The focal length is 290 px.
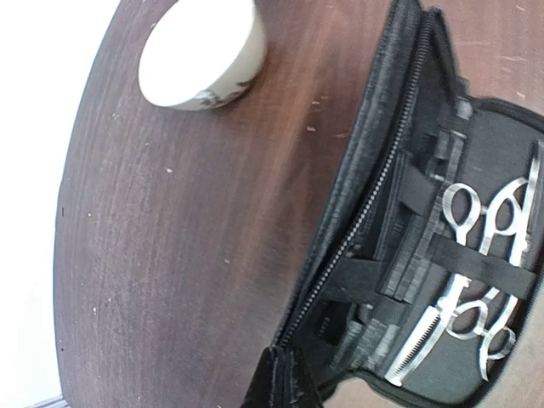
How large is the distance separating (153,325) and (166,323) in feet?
0.079

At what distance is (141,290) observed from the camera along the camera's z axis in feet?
0.963

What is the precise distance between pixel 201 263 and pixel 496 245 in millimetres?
238

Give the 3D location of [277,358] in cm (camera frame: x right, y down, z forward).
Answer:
(-0.1, 4.5, 8.2)

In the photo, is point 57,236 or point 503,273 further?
point 57,236

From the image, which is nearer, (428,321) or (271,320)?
(428,321)

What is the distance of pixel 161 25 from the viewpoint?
0.207 meters

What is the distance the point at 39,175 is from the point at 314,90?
19.17 inches

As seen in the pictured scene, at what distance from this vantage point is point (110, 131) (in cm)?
33.1

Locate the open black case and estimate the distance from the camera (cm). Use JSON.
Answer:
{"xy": [387, 162], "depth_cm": 9.2}

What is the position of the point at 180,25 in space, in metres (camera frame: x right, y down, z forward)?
(-0.084, -0.160, 0.198)

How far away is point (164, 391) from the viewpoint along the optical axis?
28.2 centimetres

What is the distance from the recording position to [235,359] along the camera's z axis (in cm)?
23.8

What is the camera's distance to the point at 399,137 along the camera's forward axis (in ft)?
0.302

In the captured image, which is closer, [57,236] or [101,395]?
[101,395]

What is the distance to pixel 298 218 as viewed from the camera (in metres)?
0.216

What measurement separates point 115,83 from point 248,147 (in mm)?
268

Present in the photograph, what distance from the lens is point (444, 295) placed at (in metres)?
0.159
